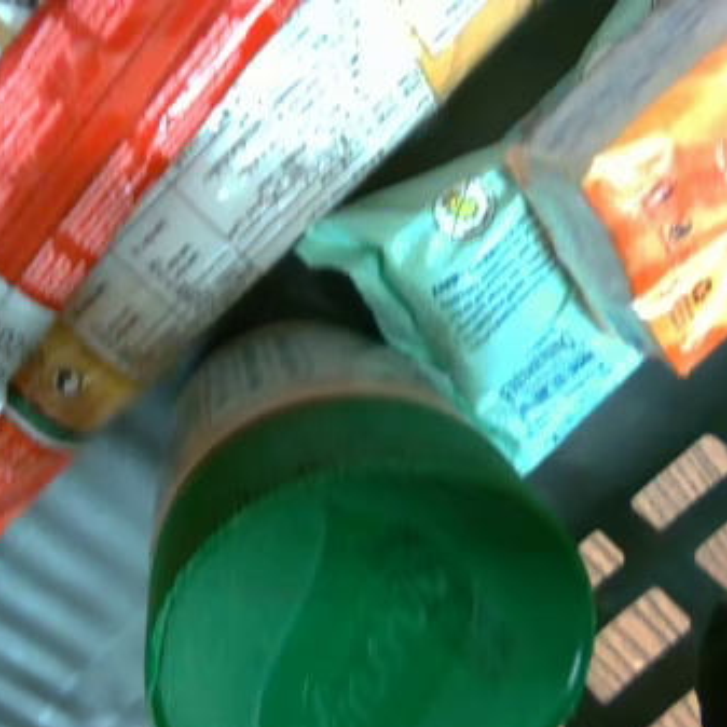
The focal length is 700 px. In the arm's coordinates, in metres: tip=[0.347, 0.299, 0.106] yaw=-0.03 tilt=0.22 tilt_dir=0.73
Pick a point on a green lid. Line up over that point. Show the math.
Green lid: at (369, 607)
Going straight down, the gripper lands at: (305, 618)
Offset right in the image ≈ 0.009 m
Offset up in the image ≈ 0.001 m
Image right, in the arm's axes = (cos(yaw), sin(yaw)) = (cos(-0.03), sin(-0.03)) = (1.000, -0.030)
Image up, in the arm's axes = (-sin(yaw), cos(yaw)) = (0.030, 1.000)
Move = offset right · image right + offset up · image up = 0.009 · (1.000, -0.030) + 0.001 · (0.030, 1.000) = (0.009, 0.001) m
New position = tip + move = (0.347, 0.299) + (0.009, 0.001) = (0.356, 0.300) m
Distance to move = √(0.009² + 0.001²) = 0.009 m
Lined up before moving (within 0.02 m)? 0.009 < 0.02, so yes
